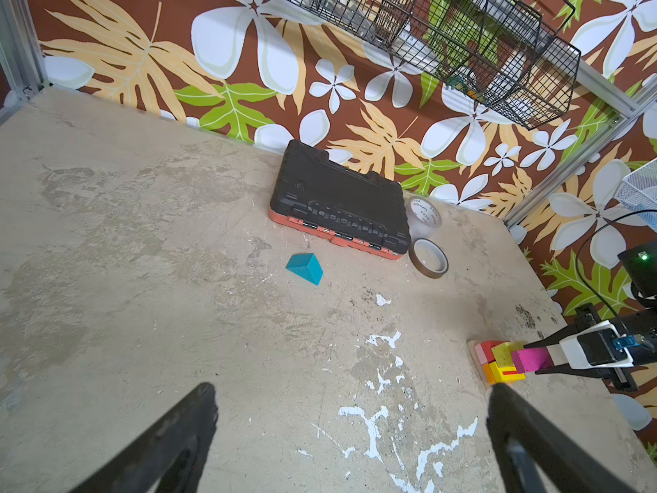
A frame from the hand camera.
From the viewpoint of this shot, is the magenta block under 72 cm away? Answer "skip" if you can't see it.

yes

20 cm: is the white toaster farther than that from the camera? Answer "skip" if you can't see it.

skip

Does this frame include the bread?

no

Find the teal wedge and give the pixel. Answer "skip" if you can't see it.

(x=305, y=268)

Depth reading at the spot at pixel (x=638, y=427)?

55.6 cm

